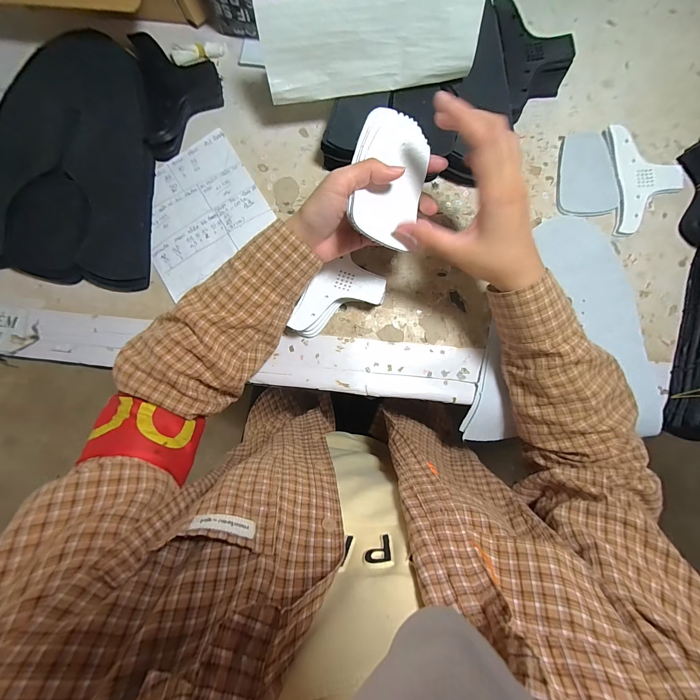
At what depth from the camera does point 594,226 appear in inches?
14.14

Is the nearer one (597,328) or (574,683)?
(574,683)

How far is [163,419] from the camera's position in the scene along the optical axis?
11.70 inches

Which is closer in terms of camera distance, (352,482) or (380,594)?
(380,594)

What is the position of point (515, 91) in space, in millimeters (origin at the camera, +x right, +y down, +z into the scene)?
(177, -277, 336)

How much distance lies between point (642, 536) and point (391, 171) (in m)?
0.331

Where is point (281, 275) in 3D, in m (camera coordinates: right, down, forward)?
(-0.063, -0.068, 0.286)

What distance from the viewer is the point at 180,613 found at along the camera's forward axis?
0.158 meters

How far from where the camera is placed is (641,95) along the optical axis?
0.375m

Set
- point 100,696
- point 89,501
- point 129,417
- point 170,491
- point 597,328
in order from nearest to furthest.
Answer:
point 100,696
point 89,501
point 170,491
point 129,417
point 597,328

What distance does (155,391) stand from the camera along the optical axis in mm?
287

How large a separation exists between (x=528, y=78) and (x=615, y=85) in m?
0.133

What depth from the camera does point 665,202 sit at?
36.1 centimetres

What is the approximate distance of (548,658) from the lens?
16.5 cm

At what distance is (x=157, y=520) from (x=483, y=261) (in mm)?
312

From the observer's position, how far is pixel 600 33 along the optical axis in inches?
14.93

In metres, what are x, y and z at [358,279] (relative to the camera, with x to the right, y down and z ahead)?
(0.009, -0.075, 0.335)

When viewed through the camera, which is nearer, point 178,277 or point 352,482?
point 352,482

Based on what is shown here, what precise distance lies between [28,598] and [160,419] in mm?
151

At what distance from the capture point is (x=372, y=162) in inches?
9.60

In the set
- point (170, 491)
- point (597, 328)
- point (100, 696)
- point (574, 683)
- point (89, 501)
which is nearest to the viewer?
point (100, 696)

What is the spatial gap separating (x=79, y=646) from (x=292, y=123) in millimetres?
467

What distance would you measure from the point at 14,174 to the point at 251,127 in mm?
261
